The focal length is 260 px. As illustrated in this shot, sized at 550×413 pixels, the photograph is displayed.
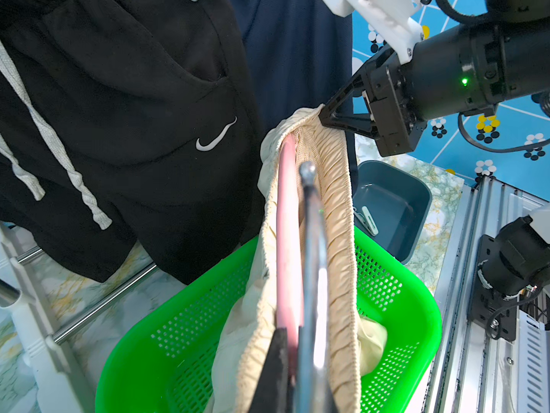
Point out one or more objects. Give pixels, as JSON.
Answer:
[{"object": "pink hanger", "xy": [287, 234]}]

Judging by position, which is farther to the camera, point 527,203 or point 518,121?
point 527,203

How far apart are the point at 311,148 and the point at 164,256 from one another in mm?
307

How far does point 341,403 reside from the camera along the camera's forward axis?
116 millimetres

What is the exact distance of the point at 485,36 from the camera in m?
0.149

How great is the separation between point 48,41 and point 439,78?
12.63 inches

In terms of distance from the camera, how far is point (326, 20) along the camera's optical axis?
0.307 metres

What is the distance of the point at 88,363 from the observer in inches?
14.96

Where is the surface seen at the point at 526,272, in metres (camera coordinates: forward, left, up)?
(0.377, -0.387, -0.096)

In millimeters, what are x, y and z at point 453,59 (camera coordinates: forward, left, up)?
(162, -119, 92)

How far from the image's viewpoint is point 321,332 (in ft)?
0.337

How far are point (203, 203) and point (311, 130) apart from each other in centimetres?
18.4

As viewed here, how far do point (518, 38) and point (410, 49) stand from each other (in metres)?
0.061

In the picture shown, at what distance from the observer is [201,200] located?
14.12 inches

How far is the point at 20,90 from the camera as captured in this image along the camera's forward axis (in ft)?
0.821

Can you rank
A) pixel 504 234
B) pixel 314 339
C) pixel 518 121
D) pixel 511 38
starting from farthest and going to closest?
pixel 518 121 → pixel 504 234 → pixel 511 38 → pixel 314 339

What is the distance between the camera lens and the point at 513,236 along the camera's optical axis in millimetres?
392

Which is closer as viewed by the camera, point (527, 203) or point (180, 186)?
point (180, 186)
